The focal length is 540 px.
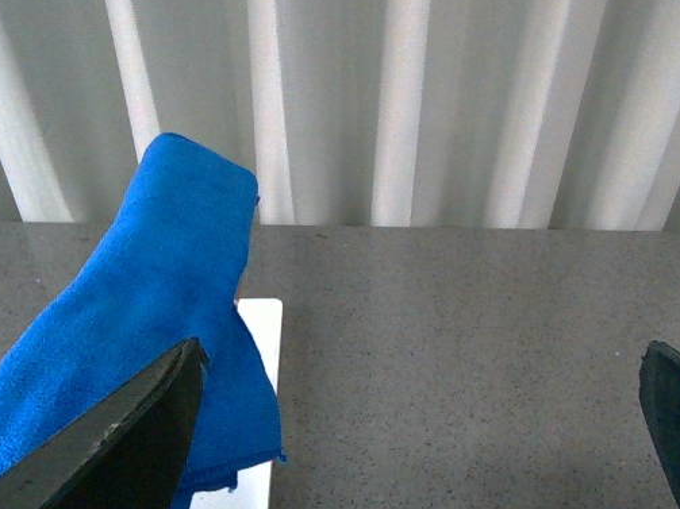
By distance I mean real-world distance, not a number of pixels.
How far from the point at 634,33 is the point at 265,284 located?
1.652 ft

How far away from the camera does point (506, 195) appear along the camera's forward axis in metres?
0.691

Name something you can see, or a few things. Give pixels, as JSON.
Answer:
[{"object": "towel", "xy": [158, 281]}]

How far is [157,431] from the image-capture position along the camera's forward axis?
0.085 metres

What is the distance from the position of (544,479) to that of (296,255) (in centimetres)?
36.4

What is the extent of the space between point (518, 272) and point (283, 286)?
0.273 meters

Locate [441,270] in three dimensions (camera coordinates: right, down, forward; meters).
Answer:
(0.118, 0.019, 0.622)

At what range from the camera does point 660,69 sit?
58.8cm

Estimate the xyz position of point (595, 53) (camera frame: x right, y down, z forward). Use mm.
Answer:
(292, -230, 595)

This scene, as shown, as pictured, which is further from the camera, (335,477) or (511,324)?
(511,324)

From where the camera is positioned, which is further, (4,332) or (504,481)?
(4,332)

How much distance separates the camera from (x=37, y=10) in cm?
57.1

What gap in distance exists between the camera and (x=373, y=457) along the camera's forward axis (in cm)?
40.6

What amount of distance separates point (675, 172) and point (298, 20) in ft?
1.659

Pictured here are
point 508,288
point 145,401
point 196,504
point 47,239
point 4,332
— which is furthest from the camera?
point 47,239

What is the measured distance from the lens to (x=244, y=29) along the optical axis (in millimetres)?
579

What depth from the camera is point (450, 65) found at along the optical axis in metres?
0.594

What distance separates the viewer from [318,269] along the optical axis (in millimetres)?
620
